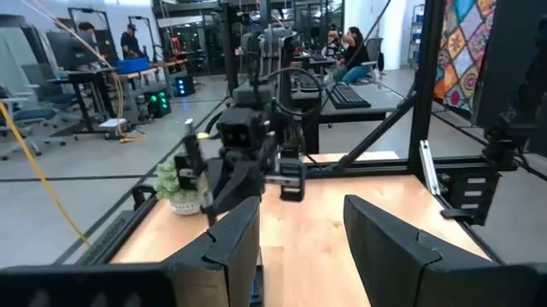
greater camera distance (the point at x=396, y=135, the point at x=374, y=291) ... the point at x=396, y=135
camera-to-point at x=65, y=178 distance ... 10.1 ft
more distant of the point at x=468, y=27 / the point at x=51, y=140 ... the point at x=51, y=140
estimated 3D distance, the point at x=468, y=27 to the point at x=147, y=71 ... 16.2 ft
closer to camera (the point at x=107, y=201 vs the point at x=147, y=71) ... the point at x=107, y=201
